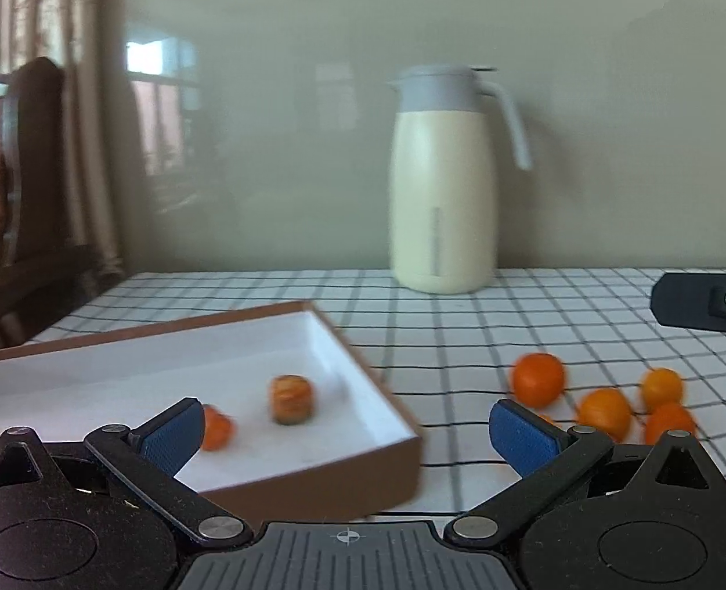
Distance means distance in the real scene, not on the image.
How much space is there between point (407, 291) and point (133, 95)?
55.0cm

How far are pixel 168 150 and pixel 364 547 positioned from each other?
0.703 metres

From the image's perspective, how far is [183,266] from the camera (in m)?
0.682

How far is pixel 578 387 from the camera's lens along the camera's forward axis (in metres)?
0.305

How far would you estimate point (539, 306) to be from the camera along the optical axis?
46.1 centimetres

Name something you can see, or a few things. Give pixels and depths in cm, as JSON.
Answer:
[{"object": "shallow cardboard box", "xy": [378, 468], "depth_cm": 19.3}, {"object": "worktop", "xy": [551, 315], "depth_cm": 43.7}, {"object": "cream jug", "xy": [441, 199], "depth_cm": 47.1}]

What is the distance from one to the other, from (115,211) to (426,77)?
0.559 metres

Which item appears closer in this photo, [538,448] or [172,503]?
[172,503]

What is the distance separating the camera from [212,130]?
1.998 ft

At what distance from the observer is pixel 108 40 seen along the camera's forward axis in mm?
566

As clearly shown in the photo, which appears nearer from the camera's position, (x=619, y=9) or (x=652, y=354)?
(x=652, y=354)

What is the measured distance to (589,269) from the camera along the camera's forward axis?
0.573 m

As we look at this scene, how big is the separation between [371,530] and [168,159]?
2.292 ft

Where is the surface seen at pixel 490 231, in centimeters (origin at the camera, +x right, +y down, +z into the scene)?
(15.4, -7.7, 50.6)

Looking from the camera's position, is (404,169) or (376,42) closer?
(404,169)

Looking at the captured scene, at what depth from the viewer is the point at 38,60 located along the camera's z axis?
47.3 centimetres

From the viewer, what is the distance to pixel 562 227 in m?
0.597

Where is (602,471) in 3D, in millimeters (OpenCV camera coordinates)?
(54, 39, 81)
